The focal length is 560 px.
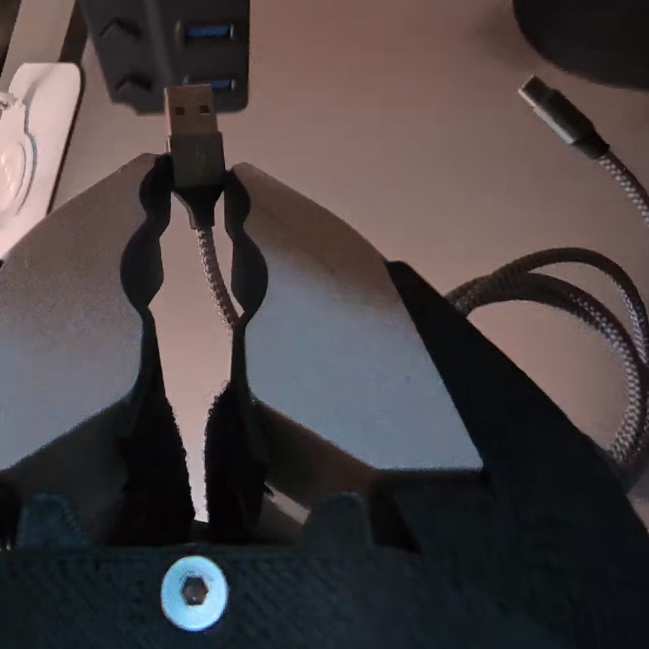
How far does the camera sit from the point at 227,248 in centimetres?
30.1

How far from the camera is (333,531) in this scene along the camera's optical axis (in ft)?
0.210

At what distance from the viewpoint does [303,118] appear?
27.2 centimetres

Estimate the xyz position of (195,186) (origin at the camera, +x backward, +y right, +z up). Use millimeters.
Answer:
(-128, -31, 33)

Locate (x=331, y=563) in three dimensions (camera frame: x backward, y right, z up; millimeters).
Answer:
(-58, -1, -21)

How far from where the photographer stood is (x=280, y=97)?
0.282 m

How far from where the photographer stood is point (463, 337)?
3.47 inches

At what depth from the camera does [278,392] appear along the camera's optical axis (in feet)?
0.248

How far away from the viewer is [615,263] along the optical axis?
199 mm

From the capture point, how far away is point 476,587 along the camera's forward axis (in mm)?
60

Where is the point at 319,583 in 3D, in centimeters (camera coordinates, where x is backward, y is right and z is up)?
(-5.7, -0.2, -2.2)

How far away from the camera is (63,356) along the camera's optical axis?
7.3 cm
